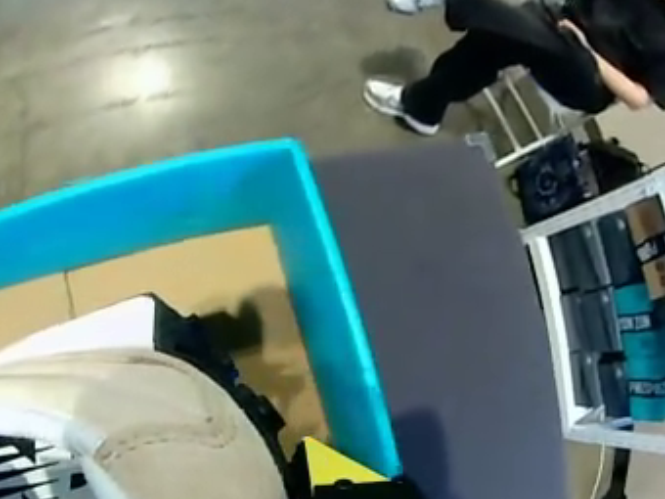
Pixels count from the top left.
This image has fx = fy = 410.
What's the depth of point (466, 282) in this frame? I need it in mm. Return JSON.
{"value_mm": 470}
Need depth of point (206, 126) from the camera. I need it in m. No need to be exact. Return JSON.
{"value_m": 1.25}
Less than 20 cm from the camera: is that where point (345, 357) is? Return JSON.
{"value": false}
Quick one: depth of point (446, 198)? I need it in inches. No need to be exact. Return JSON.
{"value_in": 19}
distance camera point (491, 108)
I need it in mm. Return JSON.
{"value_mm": 1652}
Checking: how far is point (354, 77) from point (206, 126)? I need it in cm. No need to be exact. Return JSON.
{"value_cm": 60}
